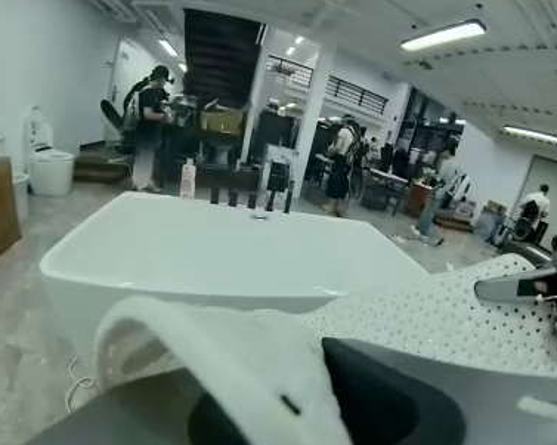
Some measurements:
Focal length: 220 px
Say the depth of the point at (185,207).
[A] 7.4 feet
[B] 3.7 feet
[C] 1.8 feet
Answer:
[B]
Say the depth of the point at (500,74).
[A] 1.3 feet
[B] 6.4 feet
[C] 2.9 feet
Answer:
[B]
Say the depth of the point at (231,49).
[A] 20.3 feet
[B] 11.7 feet
[C] 35.1 feet
Answer:
[B]
Say the depth of the point at (476,85).
[A] 2.1 feet
[B] 8.7 feet
[C] 1.0 feet
[D] 4.3 feet
Answer:
[B]
Say the depth of the point at (234,302).
[A] 2.0 feet
[B] 2.9 feet
Answer:
[A]
Say the depth of the point at (169,158).
[A] 16.1 feet
[B] 10.3 feet
Answer:
[B]
Give the depth of the point at (163,77) relative to the camera.
[A] 7.2 feet
[B] 14.0 feet
Answer:
[A]
I'm wondering how far the point at (231,49) is from the point at (185,207).
[A] 13.0 feet
[B] 20.3 feet
[C] 5.4 feet
[D] 8.3 feet
Answer:
[A]
